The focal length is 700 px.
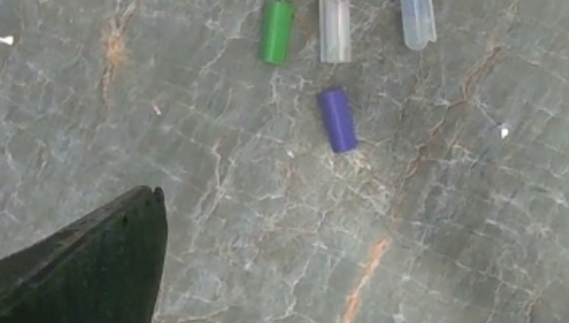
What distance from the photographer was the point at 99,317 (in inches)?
4.66

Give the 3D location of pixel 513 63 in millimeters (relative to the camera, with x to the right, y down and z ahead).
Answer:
(112, -47, 326)

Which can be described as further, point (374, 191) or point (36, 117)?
point (36, 117)

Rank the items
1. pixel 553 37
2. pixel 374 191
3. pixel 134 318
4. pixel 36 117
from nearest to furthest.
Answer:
pixel 134 318 → pixel 553 37 → pixel 374 191 → pixel 36 117

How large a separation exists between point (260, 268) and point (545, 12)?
0.19 meters

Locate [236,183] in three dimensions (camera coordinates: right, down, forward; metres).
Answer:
(-0.023, 0.011, 0.363)

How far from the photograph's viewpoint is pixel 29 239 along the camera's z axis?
0.39 metres

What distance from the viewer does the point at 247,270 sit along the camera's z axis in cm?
37.0

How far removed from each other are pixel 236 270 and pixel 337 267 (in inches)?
2.08

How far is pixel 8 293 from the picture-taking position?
94mm

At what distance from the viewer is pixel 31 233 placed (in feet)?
1.28

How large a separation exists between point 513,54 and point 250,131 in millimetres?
136

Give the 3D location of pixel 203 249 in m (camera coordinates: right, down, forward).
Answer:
(-0.040, 0.045, 0.372)

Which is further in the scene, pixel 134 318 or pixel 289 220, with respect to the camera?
pixel 289 220

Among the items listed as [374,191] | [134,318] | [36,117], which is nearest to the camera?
[134,318]

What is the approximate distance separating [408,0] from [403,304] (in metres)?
0.15

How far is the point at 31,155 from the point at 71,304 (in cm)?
29.2

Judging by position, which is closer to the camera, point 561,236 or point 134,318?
point 134,318

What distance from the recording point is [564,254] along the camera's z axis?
337 mm

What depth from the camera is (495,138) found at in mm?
334

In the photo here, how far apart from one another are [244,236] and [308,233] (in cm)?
3.3

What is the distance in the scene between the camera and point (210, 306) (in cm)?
37.7

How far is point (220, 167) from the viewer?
1.192 feet
